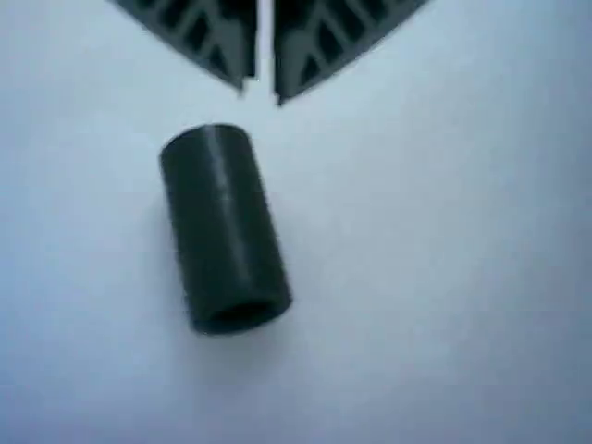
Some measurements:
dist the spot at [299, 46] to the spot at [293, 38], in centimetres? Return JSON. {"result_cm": 0.2}
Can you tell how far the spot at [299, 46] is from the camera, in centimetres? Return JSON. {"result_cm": 8.0}
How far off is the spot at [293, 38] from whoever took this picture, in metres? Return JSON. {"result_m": 0.079}
